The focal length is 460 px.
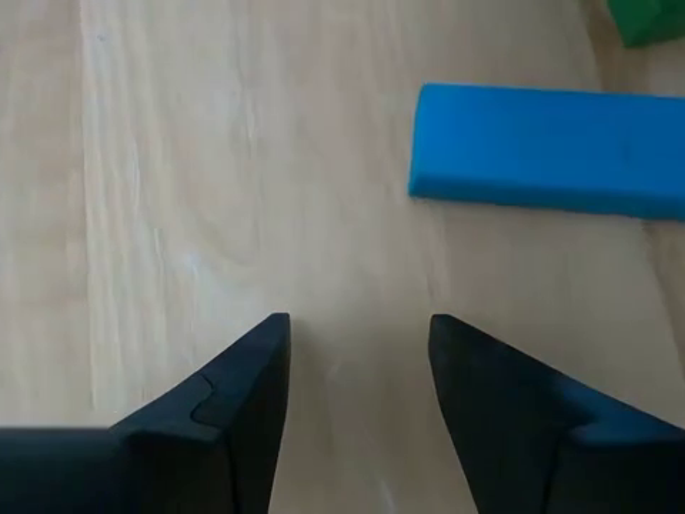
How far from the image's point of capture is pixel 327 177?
0.121m

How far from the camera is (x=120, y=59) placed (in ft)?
0.427

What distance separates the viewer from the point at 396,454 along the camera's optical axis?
10.7cm

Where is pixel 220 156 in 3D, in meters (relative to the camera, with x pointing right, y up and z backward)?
(-0.033, 0.027, -0.123)

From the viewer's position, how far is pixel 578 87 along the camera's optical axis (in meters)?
0.124

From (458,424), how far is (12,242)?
122mm

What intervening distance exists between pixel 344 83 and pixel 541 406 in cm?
9.5

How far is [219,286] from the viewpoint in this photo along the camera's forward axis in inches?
4.57

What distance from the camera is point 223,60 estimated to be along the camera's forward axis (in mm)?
129

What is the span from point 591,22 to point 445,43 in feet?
0.127

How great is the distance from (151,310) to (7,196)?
2.15 inches

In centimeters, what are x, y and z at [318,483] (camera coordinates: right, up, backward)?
(-0.6, -5.3, -10.6)

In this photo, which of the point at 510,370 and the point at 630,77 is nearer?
the point at 510,370

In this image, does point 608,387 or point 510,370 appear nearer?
point 510,370

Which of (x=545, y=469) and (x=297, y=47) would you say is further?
(x=297, y=47)

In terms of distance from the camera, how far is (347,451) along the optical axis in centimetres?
10.8

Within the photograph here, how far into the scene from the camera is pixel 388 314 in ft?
0.373

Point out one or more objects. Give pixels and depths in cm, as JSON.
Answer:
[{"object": "blue block", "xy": [584, 150], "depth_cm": 10.5}]
